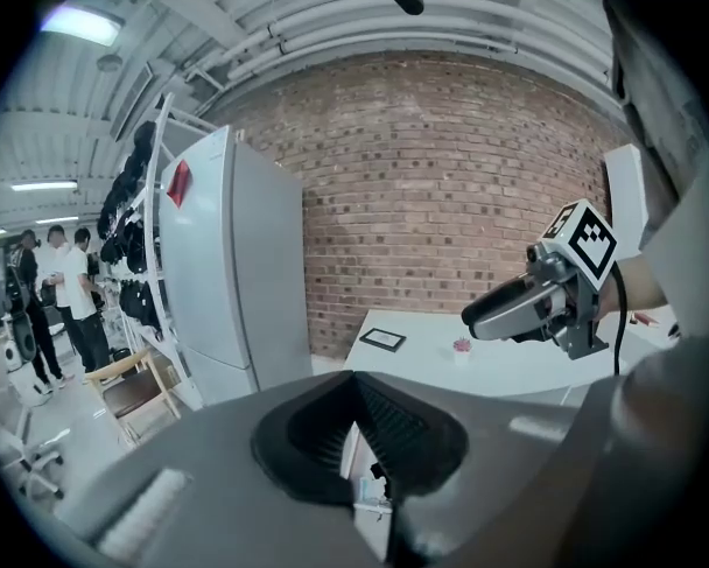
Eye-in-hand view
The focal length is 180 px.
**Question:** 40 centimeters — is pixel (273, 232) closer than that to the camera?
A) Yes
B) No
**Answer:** B) No

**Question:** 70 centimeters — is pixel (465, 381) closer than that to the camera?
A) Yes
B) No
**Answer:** A) Yes

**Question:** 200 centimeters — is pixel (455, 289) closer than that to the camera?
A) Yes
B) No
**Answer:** A) Yes

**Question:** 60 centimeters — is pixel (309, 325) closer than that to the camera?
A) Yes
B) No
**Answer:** B) No

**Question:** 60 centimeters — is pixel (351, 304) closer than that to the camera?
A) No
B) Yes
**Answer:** A) No

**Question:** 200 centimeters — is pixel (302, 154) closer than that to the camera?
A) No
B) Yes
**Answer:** B) Yes

